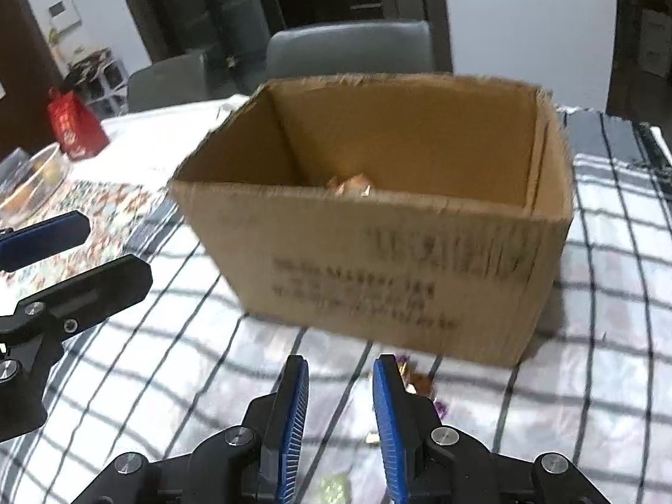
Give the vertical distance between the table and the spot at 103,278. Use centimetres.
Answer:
around 19.1 centimetres
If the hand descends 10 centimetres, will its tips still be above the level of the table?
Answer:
yes
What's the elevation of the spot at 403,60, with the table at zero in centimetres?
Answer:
around 3.7 centimetres
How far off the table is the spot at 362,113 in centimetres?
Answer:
around 12.1 centimetres
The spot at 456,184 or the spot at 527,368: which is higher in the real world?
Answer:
the spot at 456,184
